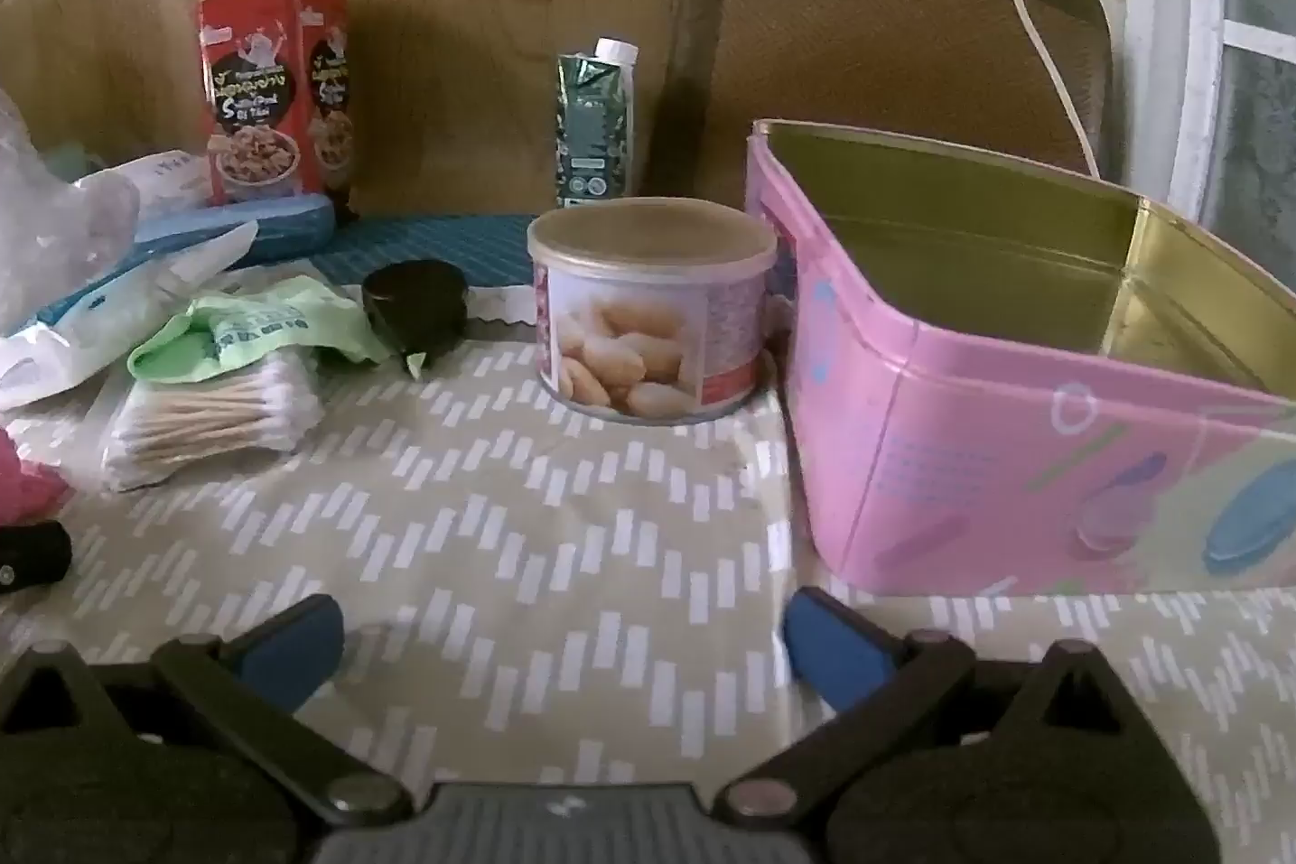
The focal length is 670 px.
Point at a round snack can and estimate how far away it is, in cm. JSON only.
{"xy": [648, 289], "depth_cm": 18.9}
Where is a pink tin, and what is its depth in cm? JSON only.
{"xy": [1043, 386], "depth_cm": 10.8}
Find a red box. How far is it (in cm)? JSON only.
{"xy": [275, 64], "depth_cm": 35.8}
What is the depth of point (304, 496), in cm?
18.7
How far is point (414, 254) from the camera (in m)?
0.38
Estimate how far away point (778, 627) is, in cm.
14.2
